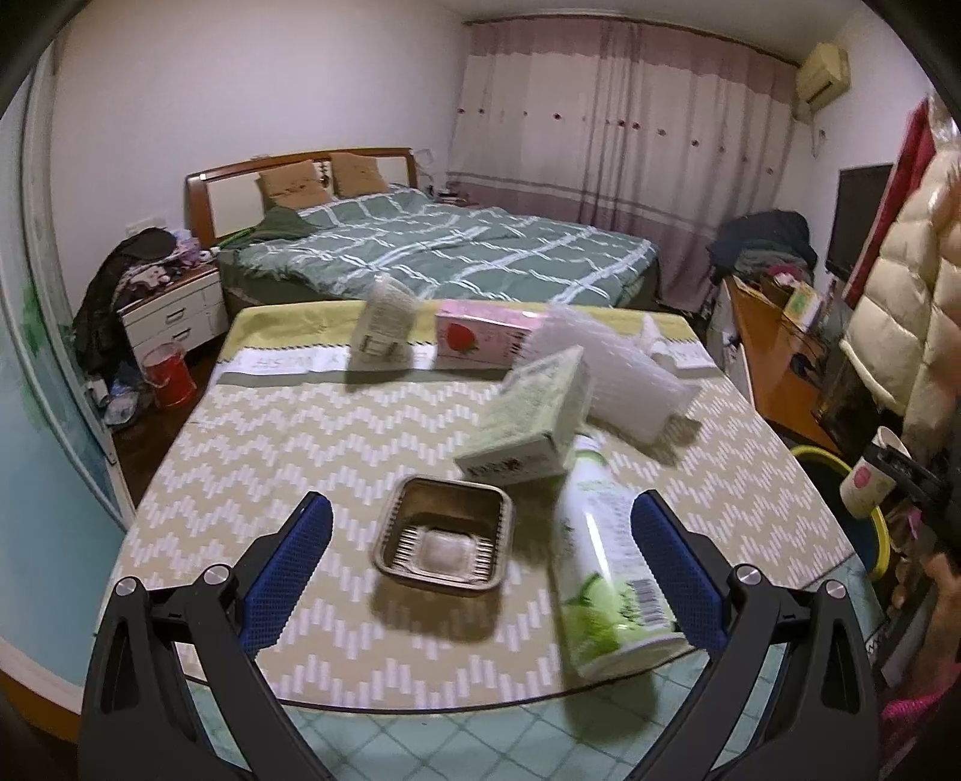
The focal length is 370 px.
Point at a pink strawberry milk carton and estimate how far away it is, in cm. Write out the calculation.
Location: (482, 331)
Edges: (481, 361), (491, 303)
Span in pixels = √((491 - 481)² + (361 - 303)²) = 59 px
Actual span ≈ 6.1 cm
Depth = focal length · actual span / span in pixels = 370 · 6.1 / 59 = 38.3 cm
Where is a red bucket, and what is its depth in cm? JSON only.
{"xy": [165, 367], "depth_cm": 121.3}
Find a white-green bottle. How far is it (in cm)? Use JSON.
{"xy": [618, 622], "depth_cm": 12.2}
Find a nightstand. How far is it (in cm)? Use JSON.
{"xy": [188, 313], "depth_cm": 139.6}
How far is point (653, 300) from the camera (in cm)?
195.4
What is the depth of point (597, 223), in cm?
274.0
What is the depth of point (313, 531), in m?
0.094
